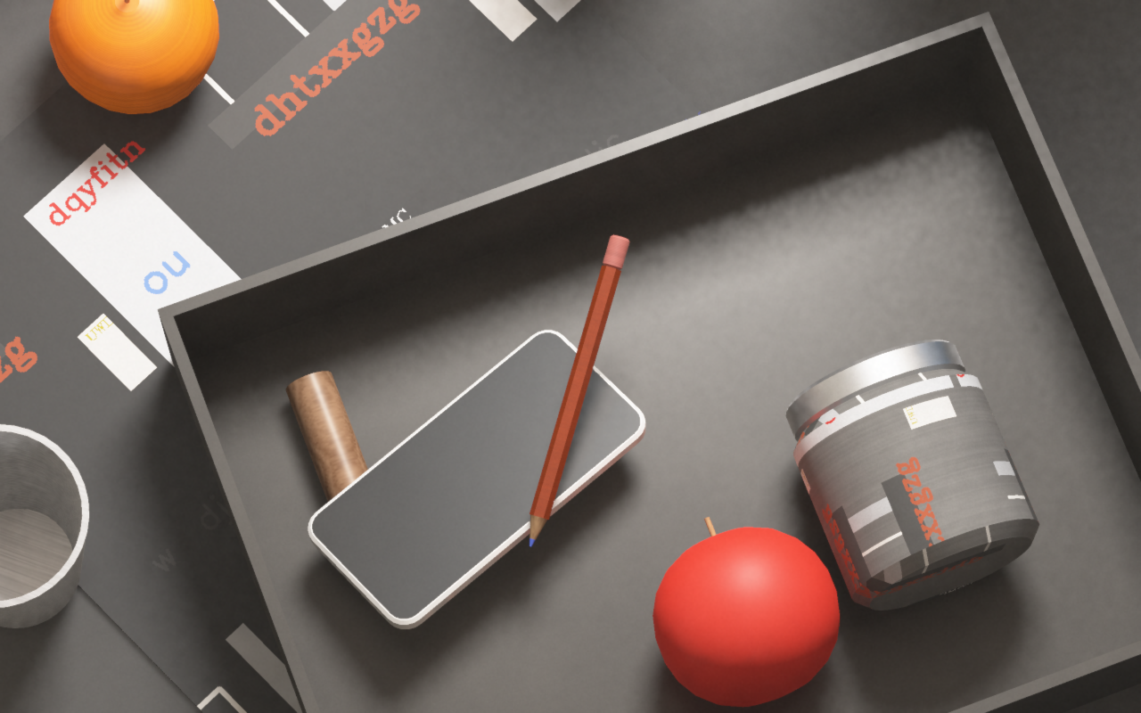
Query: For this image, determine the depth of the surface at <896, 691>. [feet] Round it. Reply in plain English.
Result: 7 feet from the camera.
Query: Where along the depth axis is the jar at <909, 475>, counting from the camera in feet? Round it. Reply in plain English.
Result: About 6 feet from the camera.
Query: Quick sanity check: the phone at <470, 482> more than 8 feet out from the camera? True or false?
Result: False
